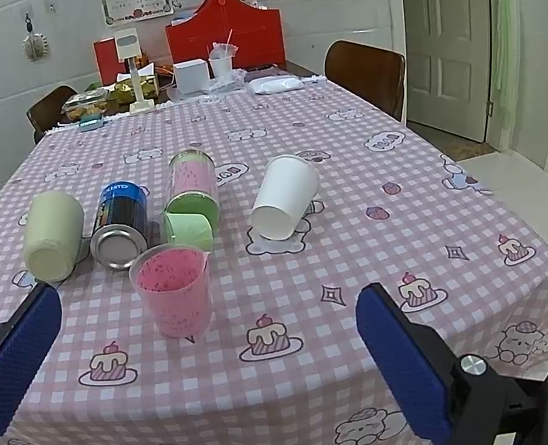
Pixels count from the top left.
Question: Give the depth of the spot at (477, 310) relative to the camera.
Answer: 12.5 inches

Question: which of the spot at (94, 53) and the spot at (449, 274) does the camera see from farther away
Answer: the spot at (94, 53)

Question: What's the depth of the spot at (108, 35) in this frame?
Answer: 48.7 inches

Question: distance from camera to the spot at (428, 137)?
Answer: 93.6 inches

Question: Which object, the spot at (114, 77) or the spot at (216, 310), has more distance to the camera?
Answer: the spot at (114, 77)

